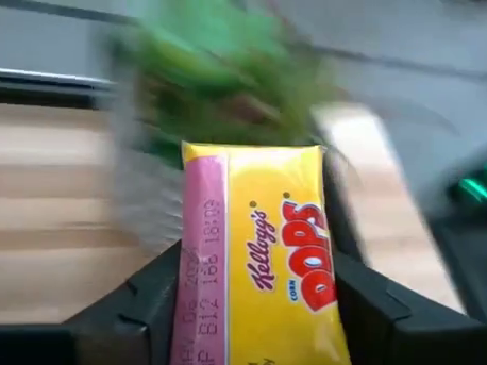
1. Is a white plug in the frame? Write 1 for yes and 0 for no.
0
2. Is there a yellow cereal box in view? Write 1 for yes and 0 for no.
1
